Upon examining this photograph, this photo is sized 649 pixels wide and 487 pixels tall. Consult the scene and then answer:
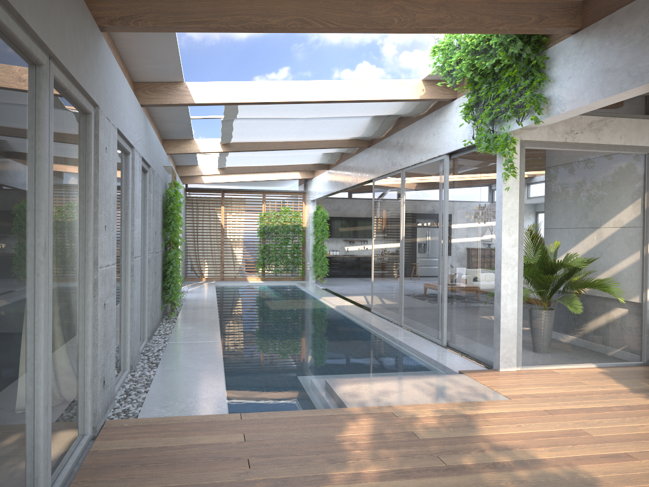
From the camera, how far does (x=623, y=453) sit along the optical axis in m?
3.99

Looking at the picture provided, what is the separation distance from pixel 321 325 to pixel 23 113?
7.82 meters

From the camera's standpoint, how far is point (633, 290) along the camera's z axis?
6828 millimetres

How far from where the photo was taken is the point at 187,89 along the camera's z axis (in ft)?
22.8

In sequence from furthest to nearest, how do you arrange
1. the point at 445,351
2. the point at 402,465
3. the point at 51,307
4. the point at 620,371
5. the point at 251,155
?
the point at 251,155, the point at 445,351, the point at 620,371, the point at 402,465, the point at 51,307

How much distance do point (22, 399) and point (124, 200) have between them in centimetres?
350

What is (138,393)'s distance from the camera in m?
5.42

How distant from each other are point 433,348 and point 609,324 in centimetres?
225

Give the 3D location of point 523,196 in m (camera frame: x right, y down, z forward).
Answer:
(2.30, -0.54, 6.47)

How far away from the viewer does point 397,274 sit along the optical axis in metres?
10.0

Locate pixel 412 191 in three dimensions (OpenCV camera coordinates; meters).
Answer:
(1.45, -0.87, 9.31)

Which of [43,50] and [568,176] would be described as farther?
[568,176]

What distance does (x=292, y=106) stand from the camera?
26.5 ft

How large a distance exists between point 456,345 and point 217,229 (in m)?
12.7

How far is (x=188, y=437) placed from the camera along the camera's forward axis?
4.20 meters

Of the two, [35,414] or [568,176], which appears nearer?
[35,414]

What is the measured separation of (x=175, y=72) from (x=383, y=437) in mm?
4677

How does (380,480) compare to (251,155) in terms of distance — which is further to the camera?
(251,155)

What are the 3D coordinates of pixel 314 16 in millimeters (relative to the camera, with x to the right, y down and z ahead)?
(-85, -1856, 4591)

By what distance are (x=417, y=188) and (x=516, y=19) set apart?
13.9 feet

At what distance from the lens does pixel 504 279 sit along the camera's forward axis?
6.42 meters

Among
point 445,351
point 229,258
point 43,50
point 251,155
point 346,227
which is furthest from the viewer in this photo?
point 346,227

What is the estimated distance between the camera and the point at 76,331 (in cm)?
388
